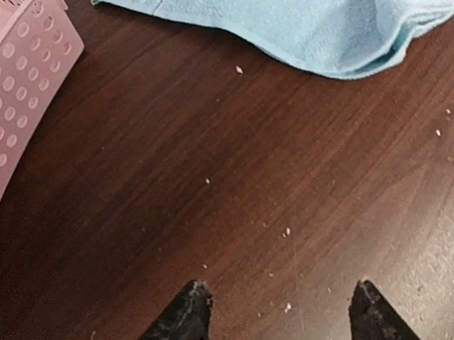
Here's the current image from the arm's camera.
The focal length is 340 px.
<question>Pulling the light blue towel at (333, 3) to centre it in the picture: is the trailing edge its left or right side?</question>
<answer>Right</answer>
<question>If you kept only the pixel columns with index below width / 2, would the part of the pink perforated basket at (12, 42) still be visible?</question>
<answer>Yes</answer>
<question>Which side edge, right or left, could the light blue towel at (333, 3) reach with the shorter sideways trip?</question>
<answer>Right</answer>
